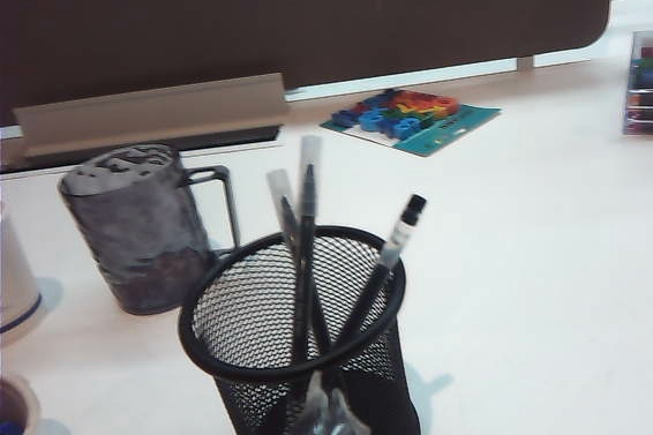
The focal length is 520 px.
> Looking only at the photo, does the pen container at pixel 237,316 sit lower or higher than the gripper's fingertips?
higher
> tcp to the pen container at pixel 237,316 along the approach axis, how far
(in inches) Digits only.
4.5
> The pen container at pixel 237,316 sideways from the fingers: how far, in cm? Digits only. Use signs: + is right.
-5.7
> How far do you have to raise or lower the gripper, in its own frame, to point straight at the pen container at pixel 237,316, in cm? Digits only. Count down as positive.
8.7
